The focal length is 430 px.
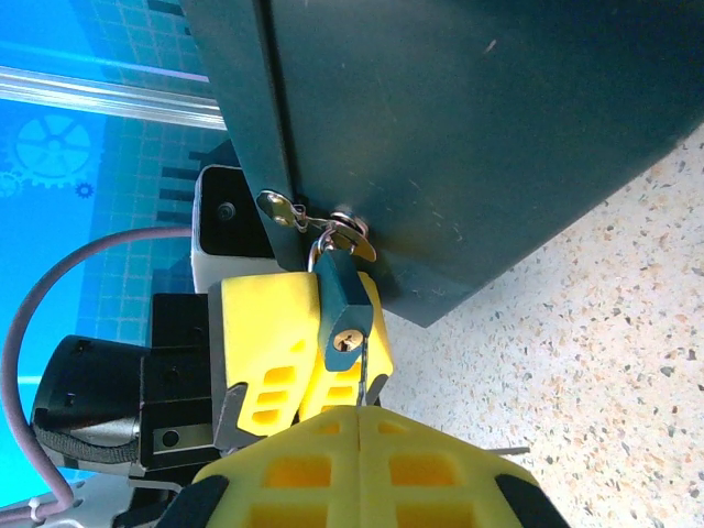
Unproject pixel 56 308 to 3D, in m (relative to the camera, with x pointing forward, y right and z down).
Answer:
(0.719, -0.501, 0.068)

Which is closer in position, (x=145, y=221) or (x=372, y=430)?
(x=372, y=430)

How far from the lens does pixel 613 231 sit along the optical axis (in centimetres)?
16.1

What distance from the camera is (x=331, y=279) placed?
11.8 cm

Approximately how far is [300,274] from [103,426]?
0.158 m

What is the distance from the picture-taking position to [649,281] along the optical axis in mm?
145

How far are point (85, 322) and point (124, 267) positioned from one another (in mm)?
111

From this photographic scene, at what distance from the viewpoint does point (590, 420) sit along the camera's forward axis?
0.164 metres

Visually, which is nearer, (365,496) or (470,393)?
(365,496)

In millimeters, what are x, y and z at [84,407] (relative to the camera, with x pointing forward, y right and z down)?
(211, -133, 69)

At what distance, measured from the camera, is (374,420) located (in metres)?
0.083

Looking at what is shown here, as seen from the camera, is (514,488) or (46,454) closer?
(514,488)

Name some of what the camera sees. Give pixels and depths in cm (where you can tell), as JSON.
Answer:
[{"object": "hasp", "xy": [350, 233]}, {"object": "teal padlock", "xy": [339, 308], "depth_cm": 11.3}, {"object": "dark box", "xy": [462, 132]}, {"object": "key", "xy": [361, 380], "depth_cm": 13.8}]

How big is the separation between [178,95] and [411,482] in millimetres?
882

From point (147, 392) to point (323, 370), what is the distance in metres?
0.083

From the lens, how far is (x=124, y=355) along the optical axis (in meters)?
0.231

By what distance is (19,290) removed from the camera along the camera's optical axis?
71.0 centimetres

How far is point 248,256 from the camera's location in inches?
7.19
